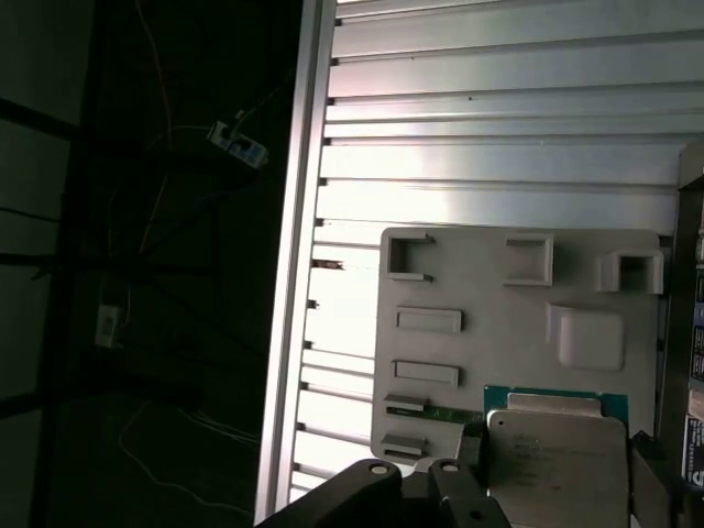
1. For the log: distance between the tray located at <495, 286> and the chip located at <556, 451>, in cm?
Approx. 17.6 cm
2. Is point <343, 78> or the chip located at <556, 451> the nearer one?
The chip located at <556, 451>
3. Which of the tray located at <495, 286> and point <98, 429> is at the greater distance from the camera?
Point <98, 429>
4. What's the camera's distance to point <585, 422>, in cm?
Approx. 15.3 cm
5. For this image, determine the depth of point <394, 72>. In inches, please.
Approx. 13.7 in
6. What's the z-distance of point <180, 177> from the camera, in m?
Approx. 1.399 m
